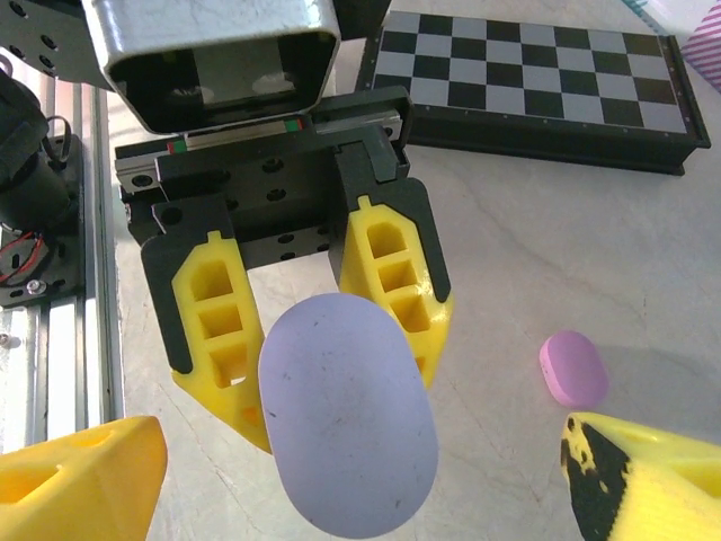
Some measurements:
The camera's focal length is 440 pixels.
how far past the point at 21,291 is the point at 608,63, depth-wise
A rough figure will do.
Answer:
Looks like 11 cm.
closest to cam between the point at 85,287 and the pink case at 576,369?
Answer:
The pink case at 576,369, I think.
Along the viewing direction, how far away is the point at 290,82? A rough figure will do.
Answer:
Estimated at 10 cm.
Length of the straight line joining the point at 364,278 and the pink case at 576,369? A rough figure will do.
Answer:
It comes to 27 cm.
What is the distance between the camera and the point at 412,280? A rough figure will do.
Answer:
The point at 412,280 sits about 13 cm away.
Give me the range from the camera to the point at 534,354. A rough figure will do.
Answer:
That's 37 cm.
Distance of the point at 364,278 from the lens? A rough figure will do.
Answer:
13 cm, roughly.
